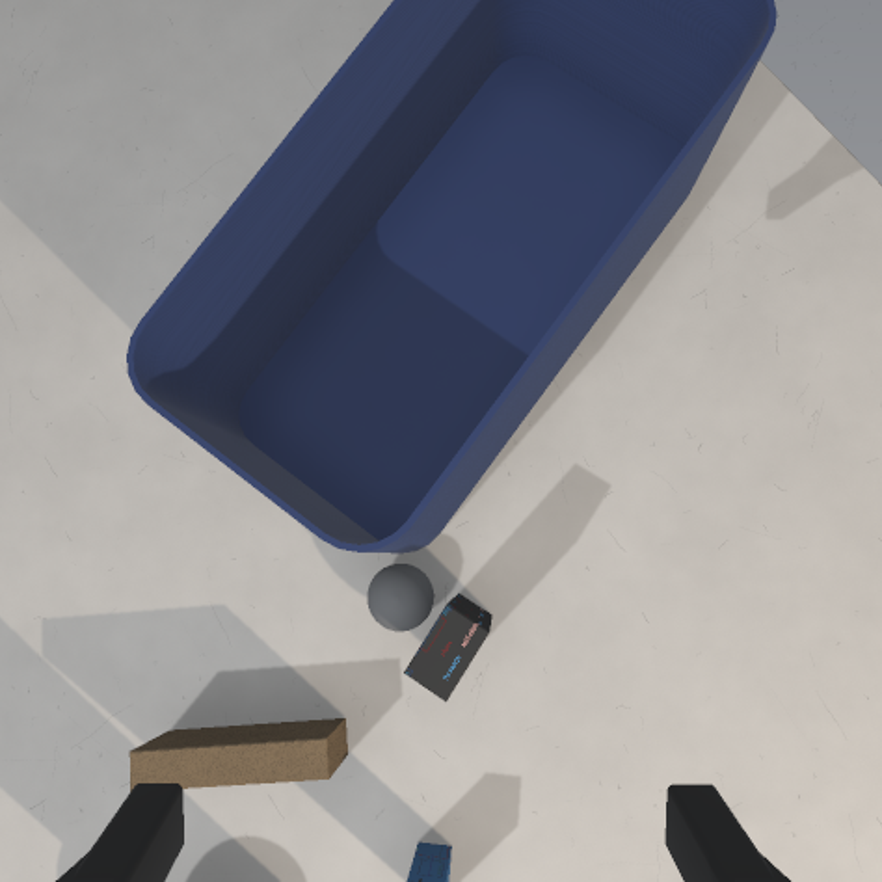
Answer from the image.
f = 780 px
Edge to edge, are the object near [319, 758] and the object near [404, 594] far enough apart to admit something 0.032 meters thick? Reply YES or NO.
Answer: YES
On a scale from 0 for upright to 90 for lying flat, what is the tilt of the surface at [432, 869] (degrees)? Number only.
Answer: 0
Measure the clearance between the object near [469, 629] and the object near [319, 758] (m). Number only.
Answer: 0.069
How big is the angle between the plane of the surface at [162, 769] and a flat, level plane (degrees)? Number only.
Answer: 0
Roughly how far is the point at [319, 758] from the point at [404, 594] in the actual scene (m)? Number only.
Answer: 0.105
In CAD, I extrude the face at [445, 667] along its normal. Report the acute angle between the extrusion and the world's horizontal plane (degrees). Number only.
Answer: 90
